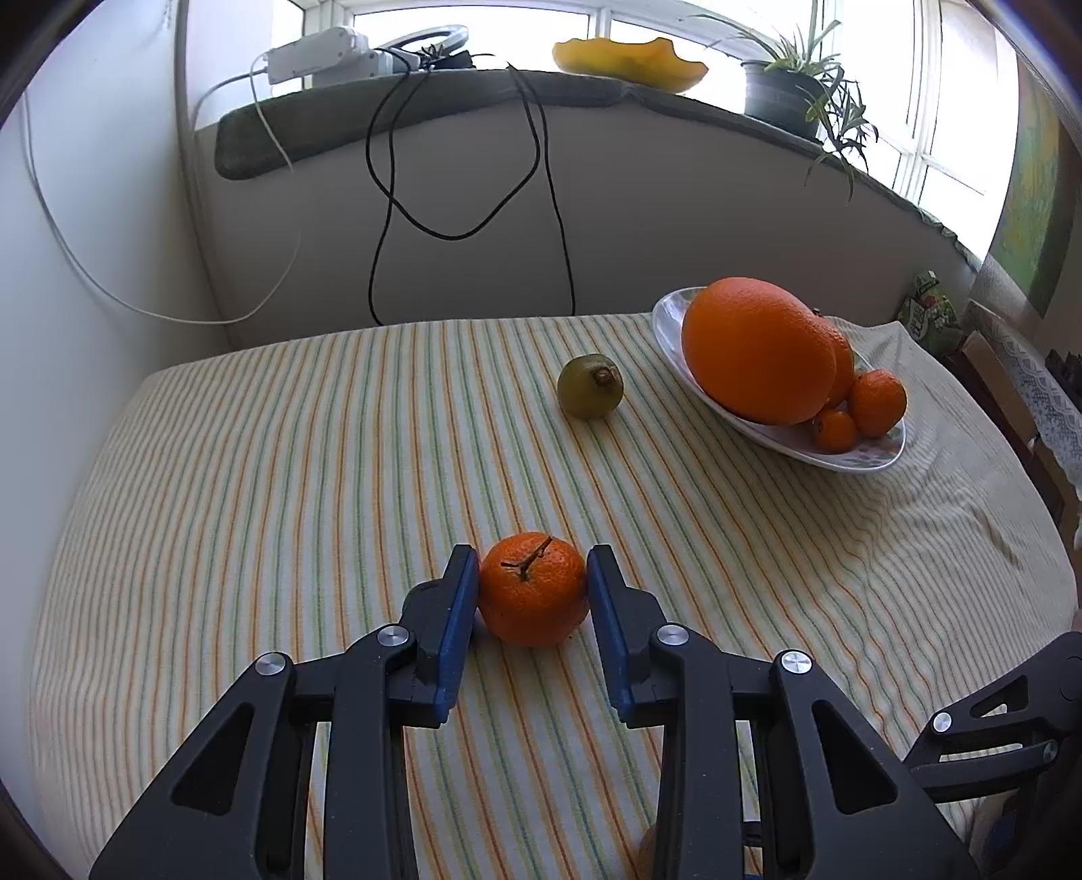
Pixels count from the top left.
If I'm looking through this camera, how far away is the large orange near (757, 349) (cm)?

approx. 14.5 cm

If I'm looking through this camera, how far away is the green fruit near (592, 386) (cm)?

approx. 19.1 cm

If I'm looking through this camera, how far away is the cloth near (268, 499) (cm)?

approx. 16.2 cm

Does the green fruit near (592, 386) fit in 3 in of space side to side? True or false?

true

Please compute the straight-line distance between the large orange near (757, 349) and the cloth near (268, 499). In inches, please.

approx. 8.6 in

